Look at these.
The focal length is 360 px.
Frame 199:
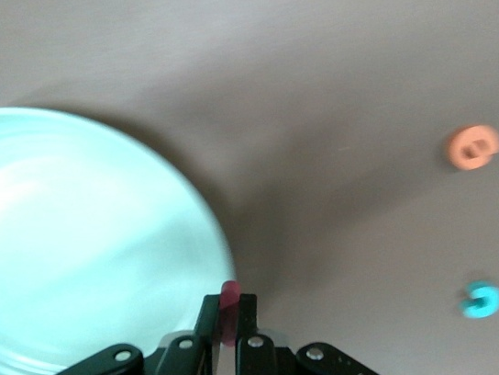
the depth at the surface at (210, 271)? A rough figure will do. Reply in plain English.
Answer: The depth is 20 centimeters.
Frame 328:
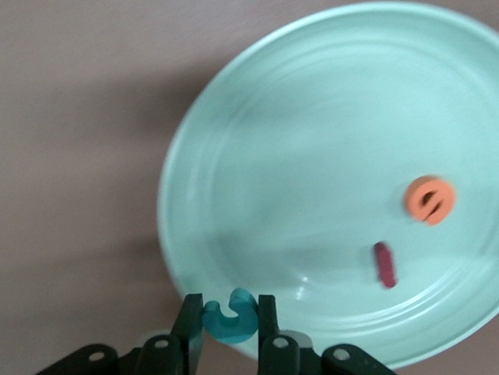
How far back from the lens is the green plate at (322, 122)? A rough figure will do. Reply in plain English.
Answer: Maybe 18 centimeters.
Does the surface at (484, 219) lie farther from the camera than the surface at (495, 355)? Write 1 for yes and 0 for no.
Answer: 0
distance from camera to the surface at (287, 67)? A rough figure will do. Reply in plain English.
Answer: About 16 centimeters from the camera.
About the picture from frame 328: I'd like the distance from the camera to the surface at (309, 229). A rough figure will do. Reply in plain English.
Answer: About 19 centimeters.
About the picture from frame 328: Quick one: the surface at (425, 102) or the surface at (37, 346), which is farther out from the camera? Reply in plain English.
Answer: The surface at (37, 346) is farther.
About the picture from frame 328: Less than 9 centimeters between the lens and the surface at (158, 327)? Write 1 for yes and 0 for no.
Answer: 0
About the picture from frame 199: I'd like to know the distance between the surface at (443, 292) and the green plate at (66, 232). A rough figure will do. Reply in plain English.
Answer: Somewhere around 24 centimeters.
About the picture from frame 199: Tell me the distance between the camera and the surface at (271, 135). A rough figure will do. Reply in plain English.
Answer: I'd say 20 centimeters.
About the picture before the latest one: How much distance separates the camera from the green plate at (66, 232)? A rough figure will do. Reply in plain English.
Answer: It's about 20 centimeters away.
